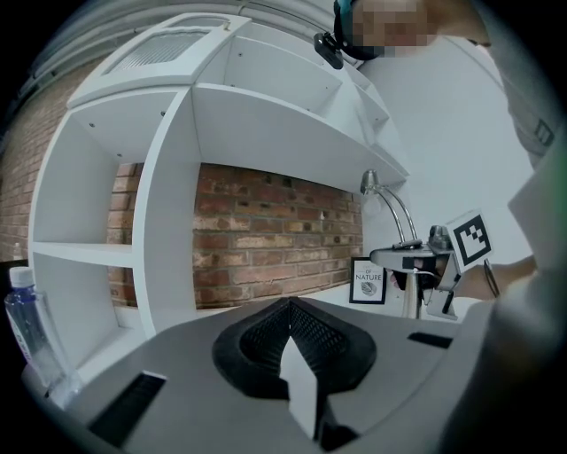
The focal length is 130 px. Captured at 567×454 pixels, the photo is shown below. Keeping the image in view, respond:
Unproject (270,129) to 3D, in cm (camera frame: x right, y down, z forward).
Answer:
(-2.9, -20.3, 23.9)

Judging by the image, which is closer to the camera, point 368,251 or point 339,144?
point 339,144

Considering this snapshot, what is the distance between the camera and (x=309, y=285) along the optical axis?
20.58 inches

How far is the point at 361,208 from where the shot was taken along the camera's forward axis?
1.985 ft

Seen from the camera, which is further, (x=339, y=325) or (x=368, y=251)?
(x=368, y=251)

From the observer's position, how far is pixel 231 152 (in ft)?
1.017

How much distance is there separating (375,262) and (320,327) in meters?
0.197

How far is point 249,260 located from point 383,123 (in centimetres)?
82.2

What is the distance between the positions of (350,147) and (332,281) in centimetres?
54.0

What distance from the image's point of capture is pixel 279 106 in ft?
0.601

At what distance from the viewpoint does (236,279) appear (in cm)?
40.8

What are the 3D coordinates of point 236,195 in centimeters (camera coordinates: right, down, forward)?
(-16.4, -11.1, 43.1)

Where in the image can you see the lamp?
[394, 218]

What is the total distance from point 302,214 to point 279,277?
26.4 centimetres

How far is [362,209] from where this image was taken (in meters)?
0.601

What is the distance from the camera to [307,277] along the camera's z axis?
0.522 metres

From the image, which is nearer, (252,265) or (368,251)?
(252,265)

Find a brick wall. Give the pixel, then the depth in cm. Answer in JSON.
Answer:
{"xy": [265, 238], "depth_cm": 46.2}

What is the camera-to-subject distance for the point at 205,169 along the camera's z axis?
39.0 cm
